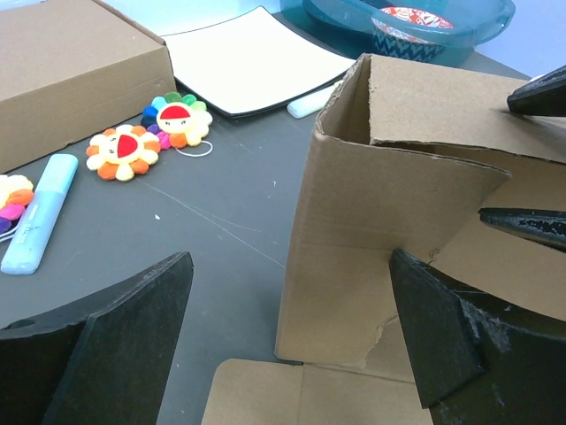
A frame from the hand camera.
[request] If a plan requires the orange flower toy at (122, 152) to be right of the gripper in the camera view, is that requirement met? Format: JSON
[reply] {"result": "no"}
[request] Relative to the orange flower toy, is a leftward gripper move in the camera view a move toward or away from it? Format: JSON
[reply] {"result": "toward"}
